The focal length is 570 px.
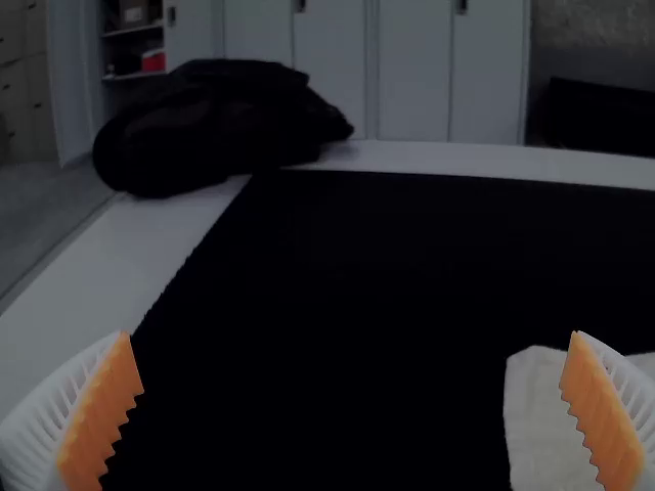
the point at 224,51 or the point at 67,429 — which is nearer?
the point at 67,429

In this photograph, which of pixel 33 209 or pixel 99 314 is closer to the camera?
pixel 99 314

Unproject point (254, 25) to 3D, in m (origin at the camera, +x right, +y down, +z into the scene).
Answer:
(-0.632, -1.417, 3.156)

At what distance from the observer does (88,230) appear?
721 millimetres

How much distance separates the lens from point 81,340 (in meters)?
0.479

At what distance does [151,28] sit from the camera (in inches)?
130.90

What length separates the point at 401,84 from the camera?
3.278 metres

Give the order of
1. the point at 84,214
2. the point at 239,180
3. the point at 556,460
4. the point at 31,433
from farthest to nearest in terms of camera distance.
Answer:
the point at 84,214
the point at 239,180
the point at 556,460
the point at 31,433

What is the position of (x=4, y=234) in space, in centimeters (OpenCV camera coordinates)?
(-197.6, -11.7, 256.1)

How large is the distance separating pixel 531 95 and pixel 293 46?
65.47 inches

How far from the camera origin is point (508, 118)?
329.9cm

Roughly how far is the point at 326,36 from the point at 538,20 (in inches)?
57.74

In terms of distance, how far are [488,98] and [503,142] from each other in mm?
301

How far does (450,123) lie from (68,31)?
2604mm

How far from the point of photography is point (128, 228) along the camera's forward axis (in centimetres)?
72.5

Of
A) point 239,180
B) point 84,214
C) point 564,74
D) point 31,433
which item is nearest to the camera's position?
point 31,433

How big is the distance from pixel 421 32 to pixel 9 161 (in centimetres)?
334.9

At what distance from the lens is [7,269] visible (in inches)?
86.62

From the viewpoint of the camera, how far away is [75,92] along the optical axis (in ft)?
10.486

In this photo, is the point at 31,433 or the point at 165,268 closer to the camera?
the point at 31,433

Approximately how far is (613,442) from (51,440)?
4.22 inches

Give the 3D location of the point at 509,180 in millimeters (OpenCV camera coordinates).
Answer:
(241, -119, 862)

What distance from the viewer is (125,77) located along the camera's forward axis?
11.175 ft
